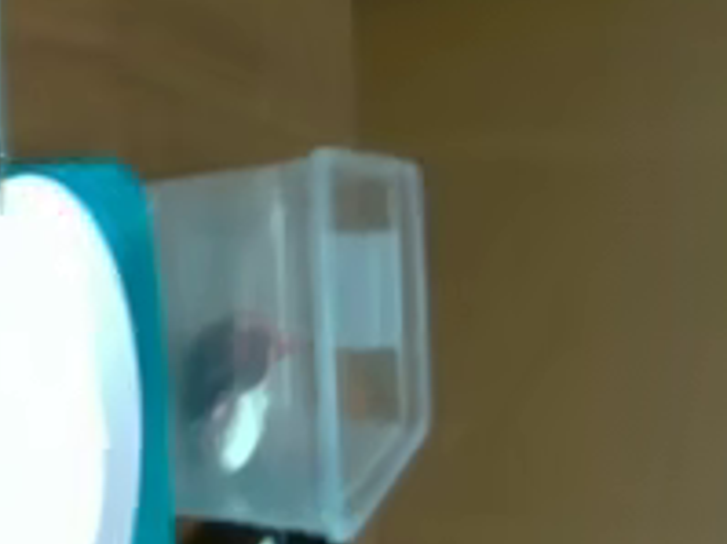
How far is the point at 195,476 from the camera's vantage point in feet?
1.866

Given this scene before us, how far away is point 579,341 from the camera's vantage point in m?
1.184

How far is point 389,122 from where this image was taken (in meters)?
1.192

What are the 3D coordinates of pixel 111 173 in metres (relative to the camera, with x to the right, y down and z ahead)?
(-0.110, -0.043, 0.507)

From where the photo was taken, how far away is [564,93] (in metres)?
1.168

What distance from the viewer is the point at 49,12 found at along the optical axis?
0.490 m

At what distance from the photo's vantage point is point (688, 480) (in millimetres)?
1179

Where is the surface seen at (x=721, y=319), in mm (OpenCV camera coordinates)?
(316, 44, 1167)

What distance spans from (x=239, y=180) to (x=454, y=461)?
0.712 m

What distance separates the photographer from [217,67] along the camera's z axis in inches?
28.66

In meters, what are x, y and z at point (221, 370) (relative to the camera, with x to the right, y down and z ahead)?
(-0.068, 0.046, 0.556)

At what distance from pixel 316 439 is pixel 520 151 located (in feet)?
2.263

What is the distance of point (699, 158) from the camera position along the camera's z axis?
3.801 ft

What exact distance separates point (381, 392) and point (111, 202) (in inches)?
14.58

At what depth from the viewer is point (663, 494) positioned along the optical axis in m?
1.183

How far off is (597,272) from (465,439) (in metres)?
0.203

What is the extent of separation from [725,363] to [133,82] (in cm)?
75.0
